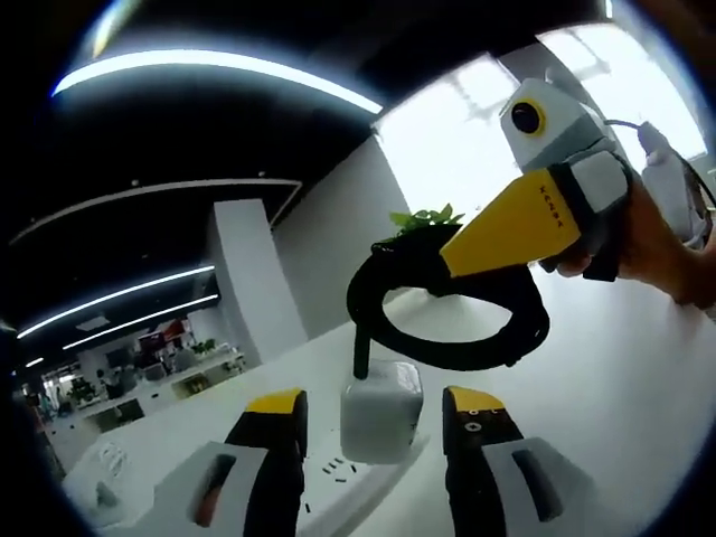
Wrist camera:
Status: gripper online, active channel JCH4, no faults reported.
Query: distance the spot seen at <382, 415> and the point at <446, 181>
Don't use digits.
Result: Eight feet.
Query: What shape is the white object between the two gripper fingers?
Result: Roughly a cube
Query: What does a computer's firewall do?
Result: Blocks unwanted network traffic
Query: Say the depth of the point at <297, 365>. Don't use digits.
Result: Two feet.
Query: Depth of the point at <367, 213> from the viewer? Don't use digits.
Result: Nine feet.
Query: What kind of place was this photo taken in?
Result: It was taken indoors, in what looks like an office.
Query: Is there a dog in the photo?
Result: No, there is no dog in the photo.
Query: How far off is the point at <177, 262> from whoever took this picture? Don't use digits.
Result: Eleven feet.
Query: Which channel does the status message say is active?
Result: The active channel is JCH4.
